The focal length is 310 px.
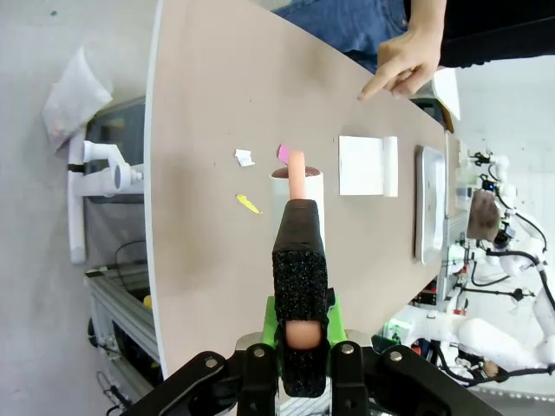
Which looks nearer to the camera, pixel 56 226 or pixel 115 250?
pixel 56 226

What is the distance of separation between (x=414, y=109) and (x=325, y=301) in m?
0.91

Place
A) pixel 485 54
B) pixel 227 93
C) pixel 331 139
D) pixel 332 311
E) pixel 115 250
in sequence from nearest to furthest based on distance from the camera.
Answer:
pixel 332 311
pixel 227 93
pixel 331 139
pixel 485 54
pixel 115 250

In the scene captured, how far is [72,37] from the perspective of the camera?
818mm

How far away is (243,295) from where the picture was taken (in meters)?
0.38

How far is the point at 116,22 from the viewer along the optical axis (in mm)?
932

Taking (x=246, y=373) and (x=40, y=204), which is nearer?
(x=246, y=373)

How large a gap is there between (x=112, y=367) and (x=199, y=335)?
76.9 centimetres

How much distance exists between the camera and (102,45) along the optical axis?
913 mm

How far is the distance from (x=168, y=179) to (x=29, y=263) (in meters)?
0.87

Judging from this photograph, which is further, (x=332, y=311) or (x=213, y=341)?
(x=213, y=341)

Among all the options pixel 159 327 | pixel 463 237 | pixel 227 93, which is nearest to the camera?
pixel 159 327

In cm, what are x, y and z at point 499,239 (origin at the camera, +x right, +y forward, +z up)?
(80.2, 94.6, -9.8)

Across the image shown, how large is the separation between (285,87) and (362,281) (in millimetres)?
410

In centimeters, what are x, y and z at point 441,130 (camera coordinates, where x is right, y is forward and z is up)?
(65.4, 111.5, 32.9)

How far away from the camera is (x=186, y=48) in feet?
0.98

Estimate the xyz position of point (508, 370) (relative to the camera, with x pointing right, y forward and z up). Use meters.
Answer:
(0.815, 0.796, -0.559)

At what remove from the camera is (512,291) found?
2.13 metres

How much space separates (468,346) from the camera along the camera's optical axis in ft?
2.89

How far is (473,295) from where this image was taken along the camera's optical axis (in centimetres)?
331.4

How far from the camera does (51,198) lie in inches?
33.25

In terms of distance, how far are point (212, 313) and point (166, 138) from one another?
0.20 metres

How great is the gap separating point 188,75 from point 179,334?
279 mm
